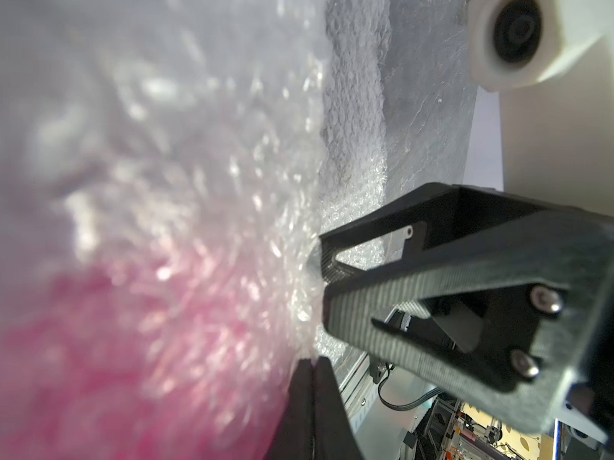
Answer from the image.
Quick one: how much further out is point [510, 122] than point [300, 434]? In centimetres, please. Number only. 3.2
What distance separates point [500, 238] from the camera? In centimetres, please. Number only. 7.1
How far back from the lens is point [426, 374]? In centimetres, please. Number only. 8.4
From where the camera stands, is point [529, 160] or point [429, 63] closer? point [529, 160]
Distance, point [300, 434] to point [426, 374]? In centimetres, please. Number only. 4.5
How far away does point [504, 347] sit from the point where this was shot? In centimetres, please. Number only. 7.8
